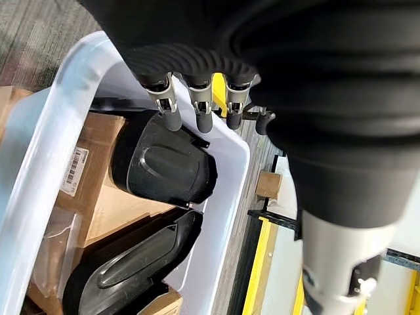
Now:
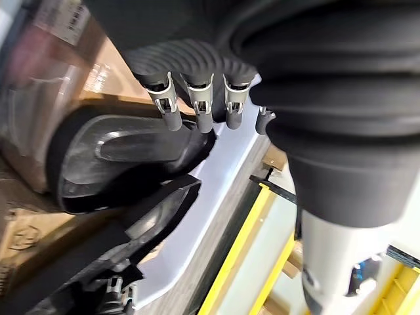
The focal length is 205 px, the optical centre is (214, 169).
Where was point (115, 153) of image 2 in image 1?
[119, 275]
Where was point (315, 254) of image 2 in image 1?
on the gripper
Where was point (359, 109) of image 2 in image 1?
on the gripper
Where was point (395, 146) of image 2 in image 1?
on the gripper
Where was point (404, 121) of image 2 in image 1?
on the gripper
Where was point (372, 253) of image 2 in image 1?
on the gripper
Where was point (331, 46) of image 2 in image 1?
on the gripper
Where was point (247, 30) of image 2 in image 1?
on the gripper
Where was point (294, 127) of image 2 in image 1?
on the gripper
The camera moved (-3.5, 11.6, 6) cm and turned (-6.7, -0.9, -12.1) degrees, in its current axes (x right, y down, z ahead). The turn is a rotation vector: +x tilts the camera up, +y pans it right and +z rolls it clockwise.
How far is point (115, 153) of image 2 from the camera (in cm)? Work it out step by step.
Match in image 1: (119, 275)
Lens distortion: small
With the camera's turn undone = (119, 275) rotated by (6.7, 0.9, 12.1) degrees = (110, 225)
Parallax in y = 225 − 153 = 72 px
Pixels from centre = 225 − 169 = 56 px
Depth = (focal length × move down − pixels from centre × move ahead) ÷ parallax = (205 × 11.6 − 56 × 6) ÷ 72 = (2378 − 336) ÷ 72 = 2042 ÷ 72 = 28.4 cm
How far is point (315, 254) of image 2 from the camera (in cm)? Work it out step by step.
Match in image 1: it moves with the camera, so can't triangulate
Depth ≈ 6.8 cm
